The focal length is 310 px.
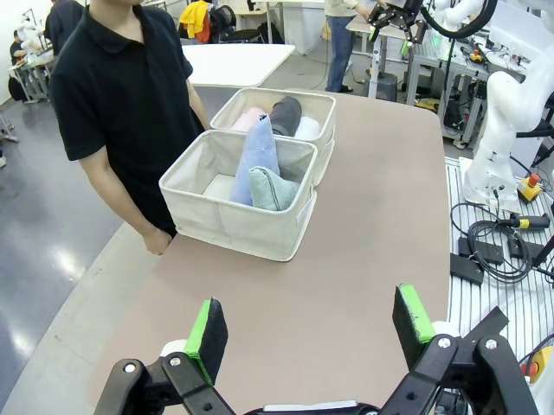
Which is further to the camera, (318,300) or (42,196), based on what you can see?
(42,196)

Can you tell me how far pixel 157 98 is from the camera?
24.36 inches

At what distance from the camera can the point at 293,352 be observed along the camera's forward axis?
505 mm

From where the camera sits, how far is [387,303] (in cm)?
58.5

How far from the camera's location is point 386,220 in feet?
2.45

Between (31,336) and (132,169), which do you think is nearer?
(132,169)

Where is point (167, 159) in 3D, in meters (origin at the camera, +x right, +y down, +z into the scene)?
(-0.247, -0.132, 0.722)

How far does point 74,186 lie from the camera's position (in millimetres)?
2038

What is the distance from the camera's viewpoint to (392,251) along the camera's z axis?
677 millimetres

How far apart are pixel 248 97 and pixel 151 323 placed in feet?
2.08

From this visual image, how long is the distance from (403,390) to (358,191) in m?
0.78

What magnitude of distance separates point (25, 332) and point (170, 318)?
1398mm

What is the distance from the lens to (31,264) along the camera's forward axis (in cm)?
152.0

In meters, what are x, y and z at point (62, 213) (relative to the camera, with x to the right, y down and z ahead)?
(-1.428, -0.008, 1.842)

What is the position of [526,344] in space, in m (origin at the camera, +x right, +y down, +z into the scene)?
(0.702, 0.357, 0.596)

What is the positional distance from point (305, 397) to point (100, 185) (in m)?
0.61

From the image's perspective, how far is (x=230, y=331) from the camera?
523mm

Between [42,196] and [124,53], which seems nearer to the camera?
[124,53]

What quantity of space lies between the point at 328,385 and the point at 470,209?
832 millimetres

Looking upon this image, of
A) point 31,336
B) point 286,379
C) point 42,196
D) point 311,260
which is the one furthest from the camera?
point 42,196

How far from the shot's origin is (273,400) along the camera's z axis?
44.1 centimetres

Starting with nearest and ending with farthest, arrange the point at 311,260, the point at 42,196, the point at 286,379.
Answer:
the point at 286,379 → the point at 311,260 → the point at 42,196

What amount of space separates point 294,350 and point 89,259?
5.055 feet
